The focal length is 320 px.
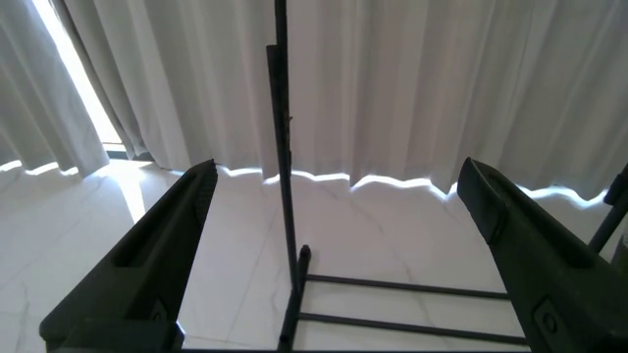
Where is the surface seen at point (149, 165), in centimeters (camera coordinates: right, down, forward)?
(-87.2, -7.0, 168.6)

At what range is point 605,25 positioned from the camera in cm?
107.9

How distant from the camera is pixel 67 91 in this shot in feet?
4.745

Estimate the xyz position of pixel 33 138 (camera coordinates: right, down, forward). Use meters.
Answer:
(-1.402, -0.199, 1.579)

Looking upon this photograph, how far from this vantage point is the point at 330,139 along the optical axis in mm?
1486

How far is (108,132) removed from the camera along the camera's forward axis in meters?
1.614

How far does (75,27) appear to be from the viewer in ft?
4.280

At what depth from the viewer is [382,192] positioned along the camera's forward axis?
1484 millimetres

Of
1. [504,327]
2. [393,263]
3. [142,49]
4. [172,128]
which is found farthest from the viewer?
[172,128]

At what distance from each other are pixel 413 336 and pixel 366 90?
0.926 meters

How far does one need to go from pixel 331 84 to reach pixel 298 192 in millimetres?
504

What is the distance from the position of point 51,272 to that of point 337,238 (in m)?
1.036

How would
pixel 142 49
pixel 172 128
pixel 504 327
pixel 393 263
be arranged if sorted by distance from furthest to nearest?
pixel 172 128
pixel 142 49
pixel 393 263
pixel 504 327

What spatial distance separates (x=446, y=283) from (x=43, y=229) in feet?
5.193

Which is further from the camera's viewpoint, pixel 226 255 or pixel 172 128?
pixel 172 128

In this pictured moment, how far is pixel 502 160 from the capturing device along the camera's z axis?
1405 mm

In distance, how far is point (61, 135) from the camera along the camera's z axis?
1.495m

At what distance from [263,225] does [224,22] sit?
32.72 inches

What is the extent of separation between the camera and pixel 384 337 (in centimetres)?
90.6

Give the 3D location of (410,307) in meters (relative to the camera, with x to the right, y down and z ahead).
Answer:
(0.301, 0.401, 0.986)

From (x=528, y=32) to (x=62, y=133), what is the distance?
78.67 inches

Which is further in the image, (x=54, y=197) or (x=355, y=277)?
(x=54, y=197)

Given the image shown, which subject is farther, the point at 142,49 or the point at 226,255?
the point at 142,49
